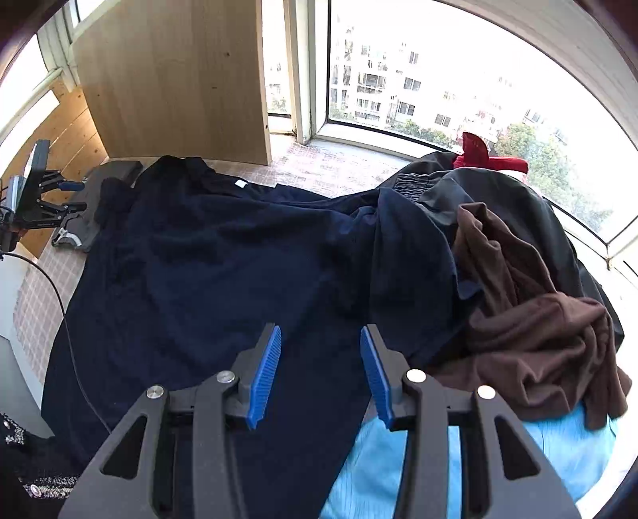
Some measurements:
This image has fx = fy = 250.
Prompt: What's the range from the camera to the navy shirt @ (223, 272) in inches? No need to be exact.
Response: 12 inches

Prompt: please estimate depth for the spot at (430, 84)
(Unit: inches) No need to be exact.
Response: 12 inches

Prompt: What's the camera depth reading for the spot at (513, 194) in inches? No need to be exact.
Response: 9 inches

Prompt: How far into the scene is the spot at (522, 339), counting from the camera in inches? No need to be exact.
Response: 7 inches

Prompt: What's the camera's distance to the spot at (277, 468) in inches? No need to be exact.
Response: 8 inches

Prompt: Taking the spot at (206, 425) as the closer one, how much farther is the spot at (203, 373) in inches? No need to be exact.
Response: 8 inches

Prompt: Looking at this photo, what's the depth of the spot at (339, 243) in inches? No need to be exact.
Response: 11 inches

